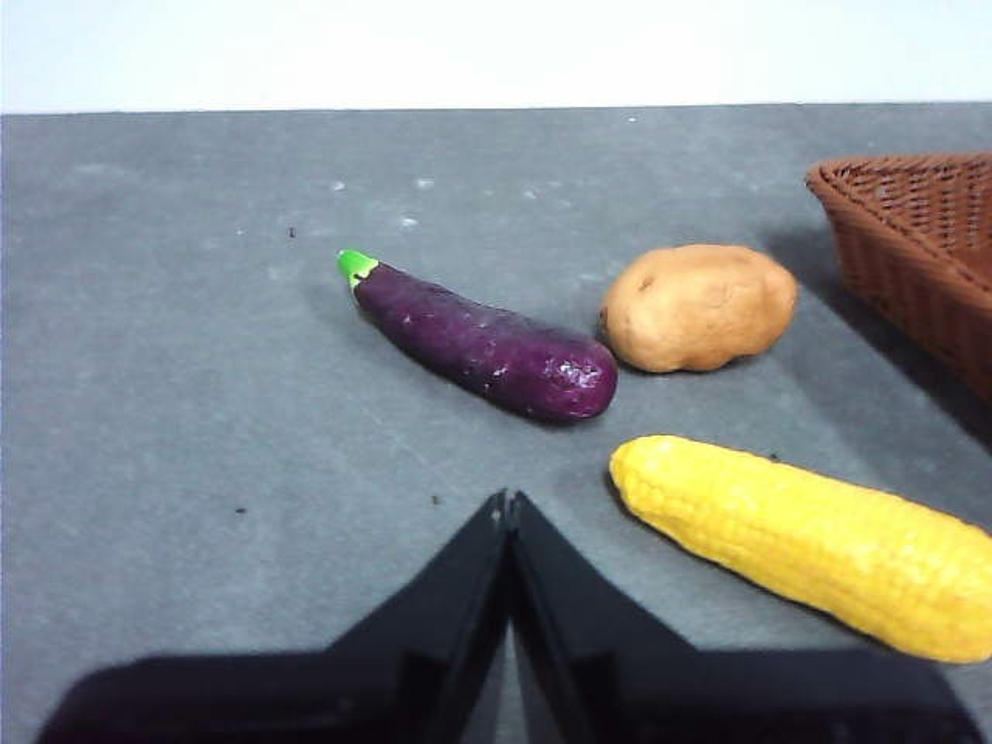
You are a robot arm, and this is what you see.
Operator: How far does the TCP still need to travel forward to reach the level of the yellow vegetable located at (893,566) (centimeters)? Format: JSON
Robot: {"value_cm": 6.2}
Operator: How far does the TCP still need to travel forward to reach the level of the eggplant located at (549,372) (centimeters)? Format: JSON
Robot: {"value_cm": 15.6}
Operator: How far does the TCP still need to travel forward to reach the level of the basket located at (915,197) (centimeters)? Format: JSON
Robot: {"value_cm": 33.0}
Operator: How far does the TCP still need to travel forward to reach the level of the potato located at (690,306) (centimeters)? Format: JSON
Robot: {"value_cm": 19.5}
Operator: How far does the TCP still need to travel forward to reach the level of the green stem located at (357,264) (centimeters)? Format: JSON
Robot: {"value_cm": 24.7}
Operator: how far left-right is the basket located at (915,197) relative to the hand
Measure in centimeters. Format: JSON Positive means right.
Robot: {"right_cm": 25.0}
